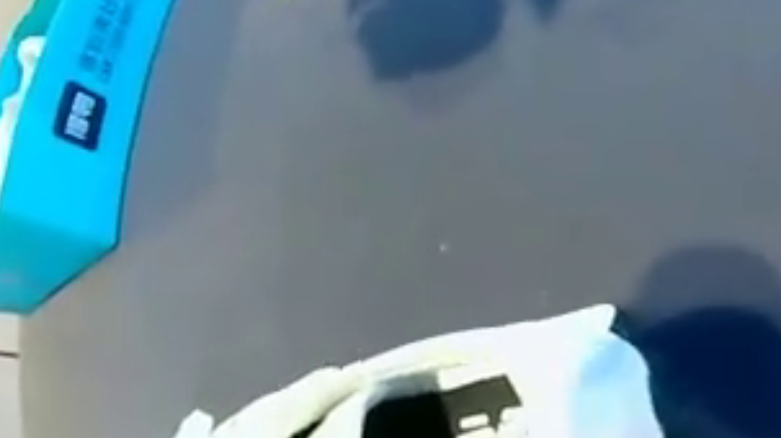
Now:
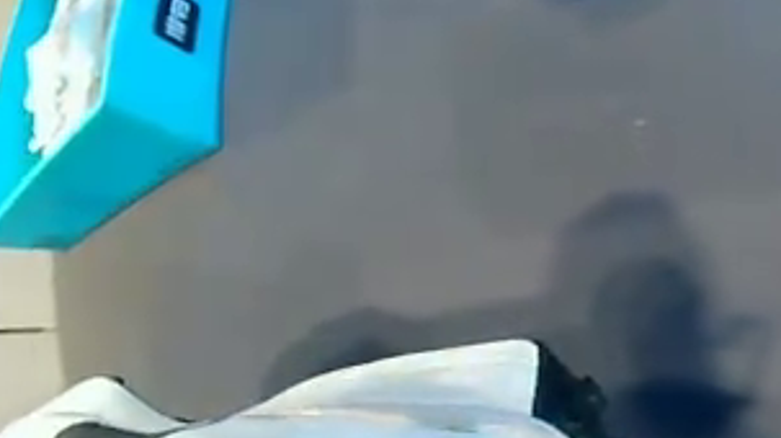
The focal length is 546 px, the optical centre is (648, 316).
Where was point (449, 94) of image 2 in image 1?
[274, 209]
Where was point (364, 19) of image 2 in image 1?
[226, 119]
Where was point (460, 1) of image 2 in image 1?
[300, 97]
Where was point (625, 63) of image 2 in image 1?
[439, 166]
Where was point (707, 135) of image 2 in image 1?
[525, 262]
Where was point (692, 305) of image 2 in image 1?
out of view
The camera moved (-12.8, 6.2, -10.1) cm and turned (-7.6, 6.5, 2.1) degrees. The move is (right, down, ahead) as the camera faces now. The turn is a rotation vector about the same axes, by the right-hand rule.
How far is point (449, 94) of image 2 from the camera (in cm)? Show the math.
Match in image 1: (274, 209)
Lens distortion: too large to triangulate
Depth by eye ≈ 34.1 cm
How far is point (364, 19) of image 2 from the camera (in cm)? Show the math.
Match in image 1: (226, 119)
Lens distortion: too large to triangulate
Depth by eye ≈ 33.9 cm
